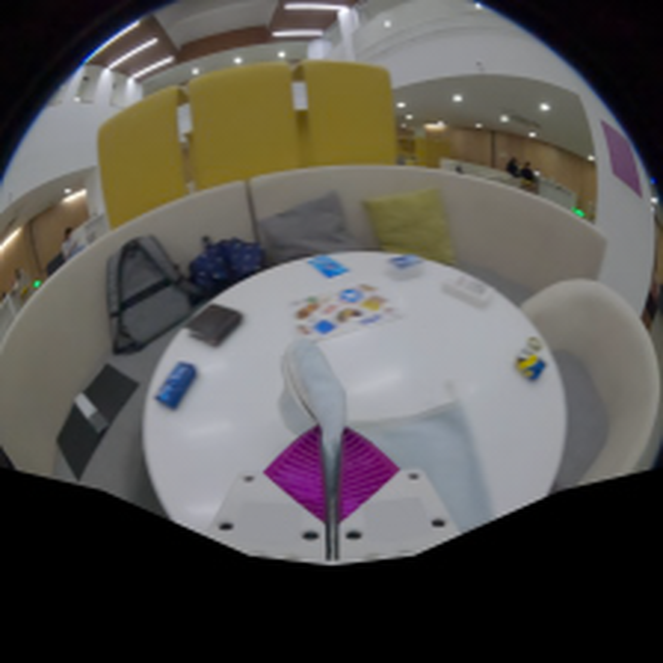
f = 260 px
Q: Figure out whether the spot at [427, 267] or the spot at [433, 152] is nearer the camera.
A: The spot at [427, 267].
Q: Is the spot at [362, 241] at less than 98 centimeters from the camera? Answer yes or no.
A: No.
Q: Next: the spot at [489, 386] or the spot at [146, 489], which is closer to the camera?
A: The spot at [489, 386].
Q: I need to know if the spot at [149, 158] is closer than 62 centimeters to the camera. Answer yes or no.
A: No.
Q: What's the camera's distance to the spot at [398, 214], in centimeters?
A: 115.7 centimeters.
Q: distance from the spot at [489, 386] to the spot at [398, 214], in centimeters?
A: 103.5 centimeters.
